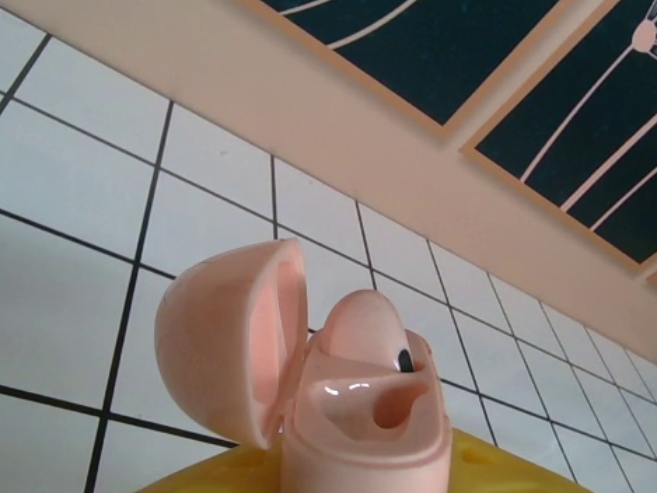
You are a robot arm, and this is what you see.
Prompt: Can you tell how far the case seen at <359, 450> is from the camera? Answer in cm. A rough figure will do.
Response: about 6 cm

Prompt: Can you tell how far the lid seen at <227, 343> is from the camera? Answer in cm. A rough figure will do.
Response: about 6 cm

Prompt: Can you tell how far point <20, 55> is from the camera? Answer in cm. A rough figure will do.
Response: about 39 cm

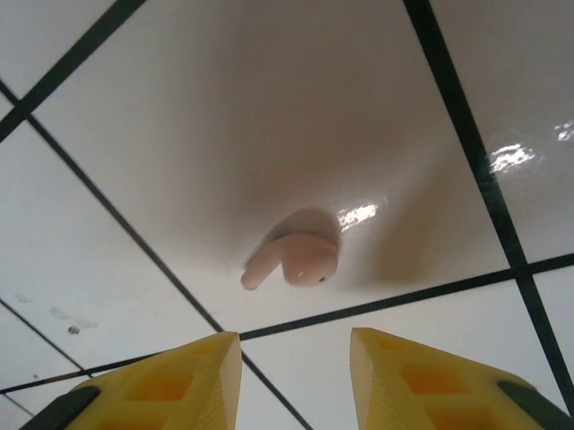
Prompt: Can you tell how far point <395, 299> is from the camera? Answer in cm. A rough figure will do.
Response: about 10 cm

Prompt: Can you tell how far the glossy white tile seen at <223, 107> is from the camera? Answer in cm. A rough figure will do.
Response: about 8 cm

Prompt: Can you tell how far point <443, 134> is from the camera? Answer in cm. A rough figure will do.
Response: about 8 cm

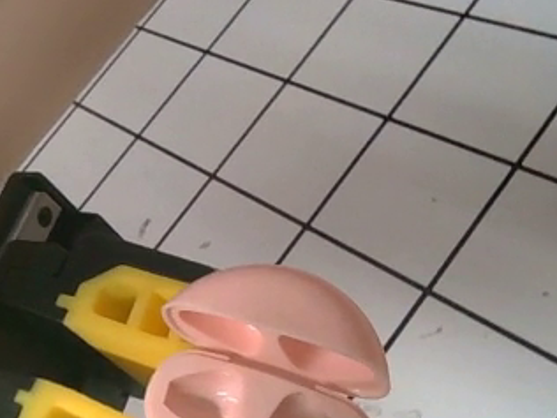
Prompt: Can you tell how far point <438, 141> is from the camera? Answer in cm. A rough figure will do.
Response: about 50 cm

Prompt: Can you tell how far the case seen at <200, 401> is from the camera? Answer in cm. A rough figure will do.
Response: about 14 cm

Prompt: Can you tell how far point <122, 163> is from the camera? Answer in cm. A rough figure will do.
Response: about 61 cm

